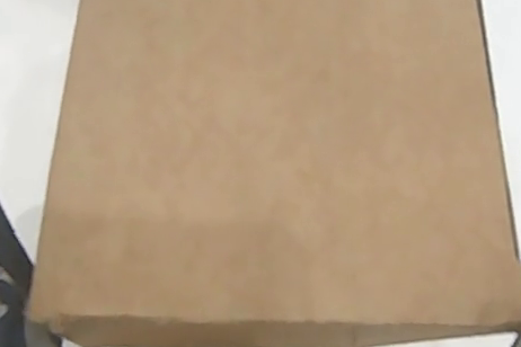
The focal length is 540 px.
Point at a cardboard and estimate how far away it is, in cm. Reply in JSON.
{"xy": [277, 162], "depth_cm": 9.2}
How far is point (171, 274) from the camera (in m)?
0.08
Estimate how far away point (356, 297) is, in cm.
8.7
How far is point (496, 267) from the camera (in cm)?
9.6
